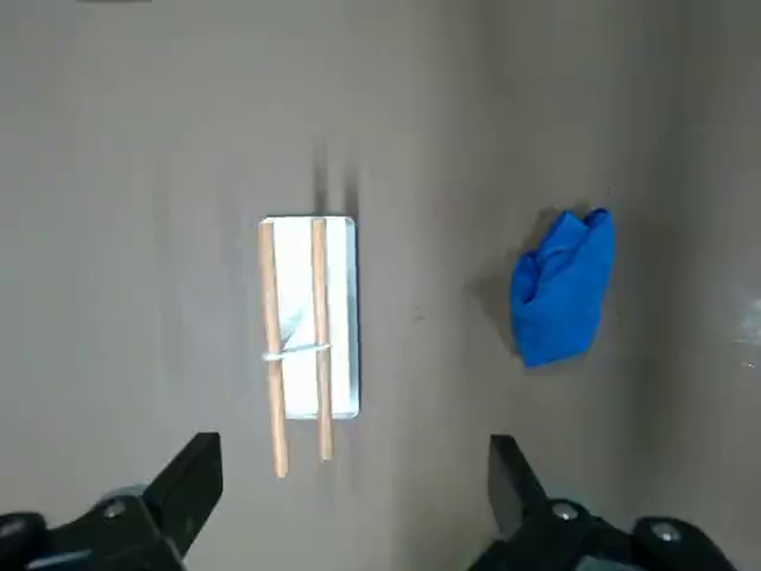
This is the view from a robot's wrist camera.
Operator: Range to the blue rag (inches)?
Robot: 19.3 inches
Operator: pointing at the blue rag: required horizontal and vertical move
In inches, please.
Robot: 7.5 inches to the right, 0.6 inches up
